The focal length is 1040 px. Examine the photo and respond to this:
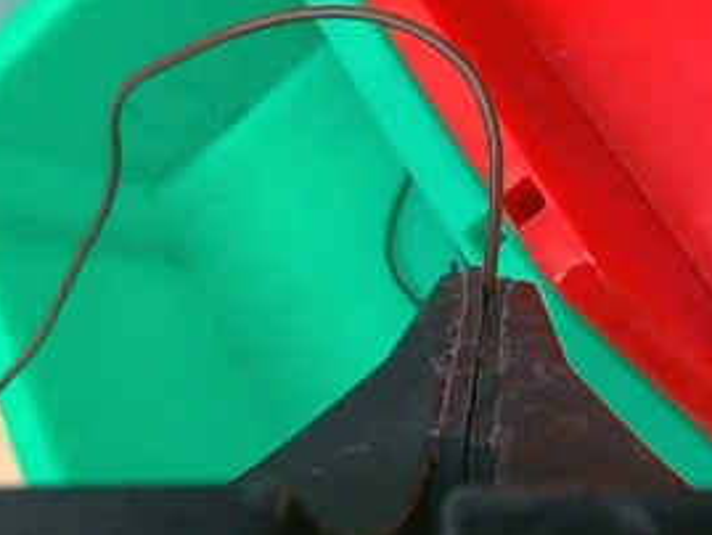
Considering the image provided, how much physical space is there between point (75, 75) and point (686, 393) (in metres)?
0.171

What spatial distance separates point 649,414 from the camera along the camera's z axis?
18.9 centimetres

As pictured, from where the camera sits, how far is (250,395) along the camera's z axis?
11.71 inches

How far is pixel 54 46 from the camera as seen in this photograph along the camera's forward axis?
0.852ft

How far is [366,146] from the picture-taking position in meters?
0.291

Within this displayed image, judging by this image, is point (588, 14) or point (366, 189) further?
point (366, 189)

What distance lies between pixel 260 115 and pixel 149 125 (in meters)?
0.032

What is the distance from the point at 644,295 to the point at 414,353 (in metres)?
0.083

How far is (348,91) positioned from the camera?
29.7 centimetres

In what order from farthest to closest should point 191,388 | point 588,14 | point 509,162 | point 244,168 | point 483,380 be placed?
point 244,168
point 191,388
point 588,14
point 509,162
point 483,380

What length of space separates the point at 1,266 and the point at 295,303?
77 millimetres

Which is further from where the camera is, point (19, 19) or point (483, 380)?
point (19, 19)

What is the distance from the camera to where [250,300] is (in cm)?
30.5

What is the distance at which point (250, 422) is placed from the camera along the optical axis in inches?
11.43

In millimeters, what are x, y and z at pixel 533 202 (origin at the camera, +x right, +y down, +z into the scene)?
(32, -12, 184)

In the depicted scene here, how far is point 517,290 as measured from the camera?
136 mm

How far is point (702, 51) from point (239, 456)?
15.5 centimetres

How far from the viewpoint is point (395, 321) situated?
0.280m

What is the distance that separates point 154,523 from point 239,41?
26.1 centimetres

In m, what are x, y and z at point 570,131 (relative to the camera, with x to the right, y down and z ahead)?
(0.049, -0.031, 0.235)

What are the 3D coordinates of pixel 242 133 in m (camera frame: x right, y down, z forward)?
(-0.033, -0.040, 0.316)

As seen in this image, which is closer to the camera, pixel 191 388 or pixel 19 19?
pixel 19 19

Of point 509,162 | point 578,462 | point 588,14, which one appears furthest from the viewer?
point 588,14
